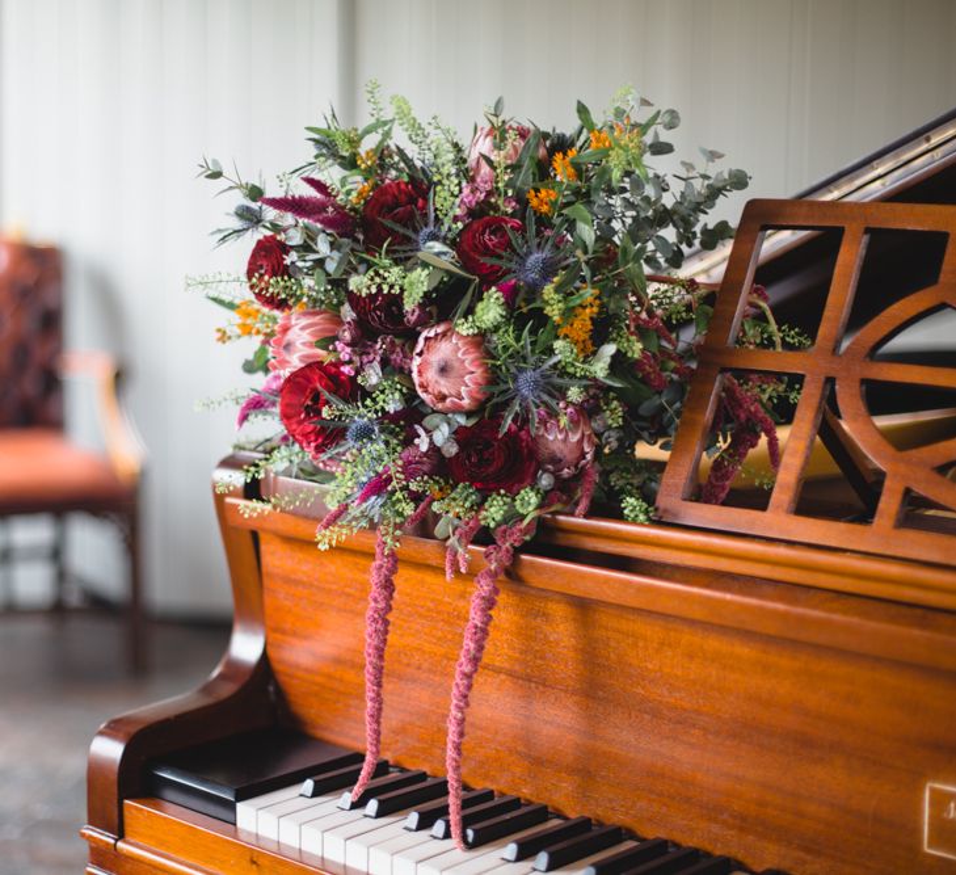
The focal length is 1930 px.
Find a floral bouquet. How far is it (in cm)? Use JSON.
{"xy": [479, 336], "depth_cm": 156.9}
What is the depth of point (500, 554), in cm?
155.3
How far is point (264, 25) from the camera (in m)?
4.081
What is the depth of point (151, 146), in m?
4.248
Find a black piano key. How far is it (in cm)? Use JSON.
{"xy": [442, 810], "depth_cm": 160.9}
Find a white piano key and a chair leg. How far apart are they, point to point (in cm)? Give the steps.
White piano key: at (352, 832), depth: about 158.3 cm
Chair leg: at (135, 598), depth: about 393.5 cm
Offset across the image: about 59.5 cm
Depth offset = 393.5 - 158.3 = 235.2 cm
Distance = sqrt(offset across the image^2 + depth offset^2) = sqrt(59.5^2 + 235.2^2) = 242.6 cm
